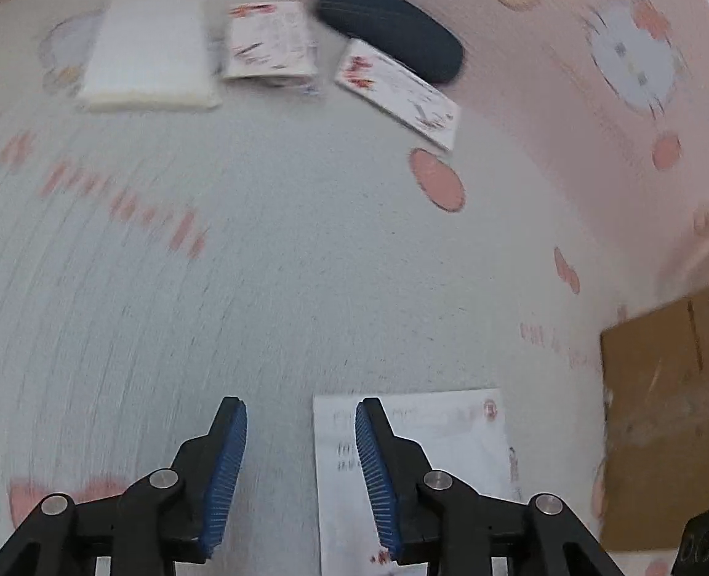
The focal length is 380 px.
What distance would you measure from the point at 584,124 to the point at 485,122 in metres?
0.16

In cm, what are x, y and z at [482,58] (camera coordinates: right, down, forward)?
(14.7, -25.1, 34.3)

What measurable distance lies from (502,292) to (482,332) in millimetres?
48

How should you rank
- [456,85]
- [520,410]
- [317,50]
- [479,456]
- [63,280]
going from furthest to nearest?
[456,85] > [317,50] > [520,410] > [479,456] > [63,280]

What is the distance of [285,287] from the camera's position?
0.17 metres

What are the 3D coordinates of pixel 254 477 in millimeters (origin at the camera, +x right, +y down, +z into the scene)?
(-38, 75, 132)

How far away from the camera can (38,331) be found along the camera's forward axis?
104 millimetres

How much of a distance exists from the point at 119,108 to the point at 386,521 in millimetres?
213

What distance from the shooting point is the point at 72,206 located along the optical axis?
127 mm

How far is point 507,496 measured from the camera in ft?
0.67

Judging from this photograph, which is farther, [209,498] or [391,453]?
[391,453]

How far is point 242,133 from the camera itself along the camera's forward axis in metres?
0.19

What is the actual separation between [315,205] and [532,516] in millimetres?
175

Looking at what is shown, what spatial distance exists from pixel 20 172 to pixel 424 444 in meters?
0.24

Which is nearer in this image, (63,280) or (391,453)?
(391,453)

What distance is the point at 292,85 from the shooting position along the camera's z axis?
9.05 inches

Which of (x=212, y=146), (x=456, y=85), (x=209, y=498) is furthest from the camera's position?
(x=456, y=85)

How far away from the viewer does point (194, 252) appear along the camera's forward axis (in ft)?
0.50

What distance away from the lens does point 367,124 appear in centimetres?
25.5

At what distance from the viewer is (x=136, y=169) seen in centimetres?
15.0

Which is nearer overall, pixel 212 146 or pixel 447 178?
pixel 212 146

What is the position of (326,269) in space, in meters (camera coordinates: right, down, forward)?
(-0.014, -0.009, 0.188)
